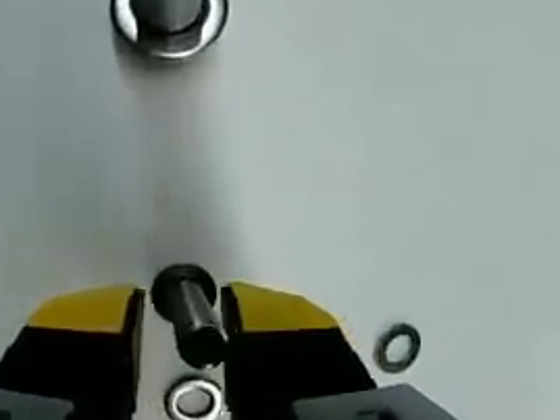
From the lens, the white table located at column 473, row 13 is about 182 millimeters away.
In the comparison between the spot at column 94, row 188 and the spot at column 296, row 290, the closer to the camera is the spot at column 94, row 188.
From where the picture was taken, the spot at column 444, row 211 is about 174 millimeters away.
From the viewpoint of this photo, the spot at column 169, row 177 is 142 millimeters away.
